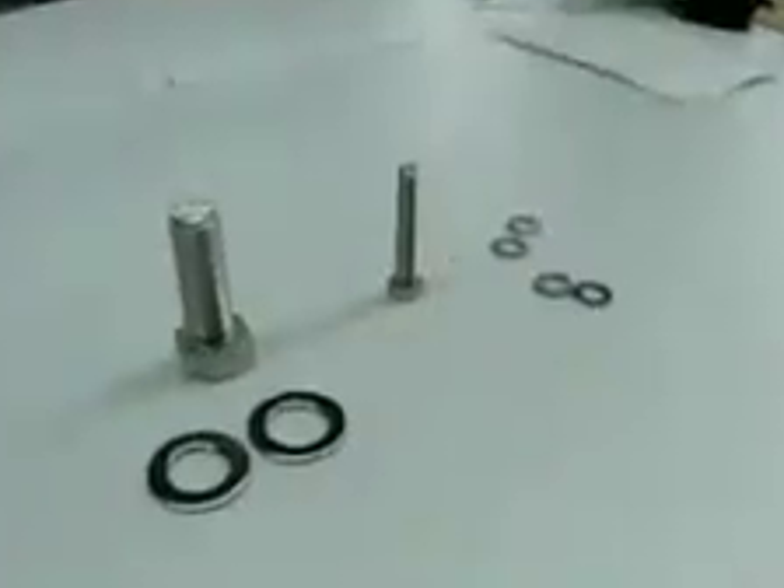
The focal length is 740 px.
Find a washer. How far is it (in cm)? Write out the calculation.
Pixel: (190, 498)
Endpoints: (148, 472), (250, 472)
Apparent span = 250 - 148 = 102 px
True span ≈ 3.6 cm
Distance = focal length × true span / apparent span = 740 × 3.6 / 102 = 26.1 cm
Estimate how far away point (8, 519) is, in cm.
23.2
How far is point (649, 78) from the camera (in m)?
0.61
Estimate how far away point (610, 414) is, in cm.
26.4
